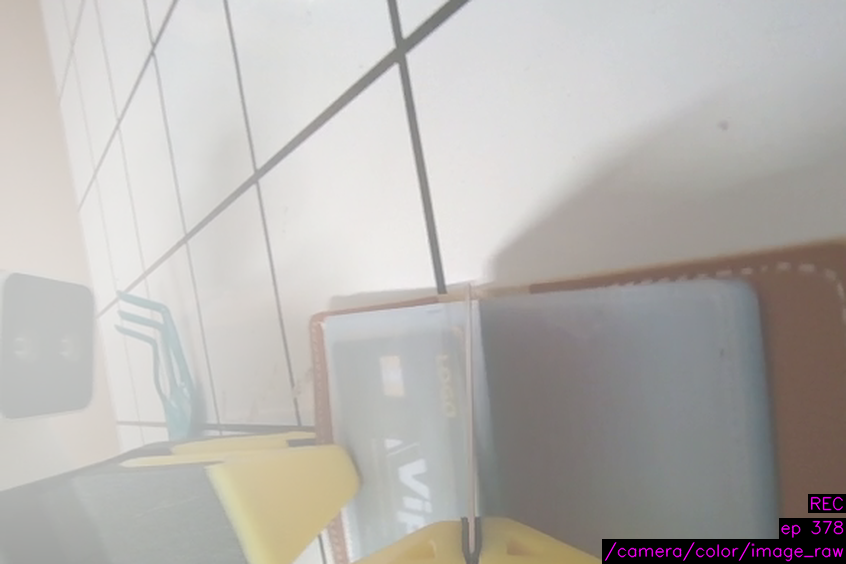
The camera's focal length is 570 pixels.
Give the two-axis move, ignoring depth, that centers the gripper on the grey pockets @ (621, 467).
right: 2.6 centimeters, then up: 0.9 centimeters
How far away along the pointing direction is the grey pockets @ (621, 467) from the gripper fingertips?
1.1 centimeters
